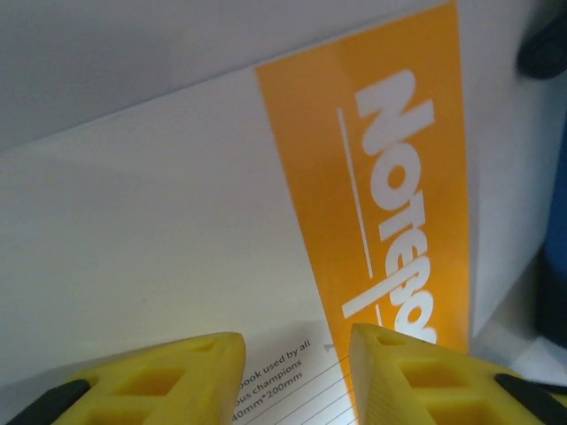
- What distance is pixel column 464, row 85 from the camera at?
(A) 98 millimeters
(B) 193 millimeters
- (A)
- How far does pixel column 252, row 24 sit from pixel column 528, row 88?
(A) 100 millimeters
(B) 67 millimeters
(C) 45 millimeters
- (A)
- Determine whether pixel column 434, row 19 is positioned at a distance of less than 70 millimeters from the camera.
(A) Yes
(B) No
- (B)
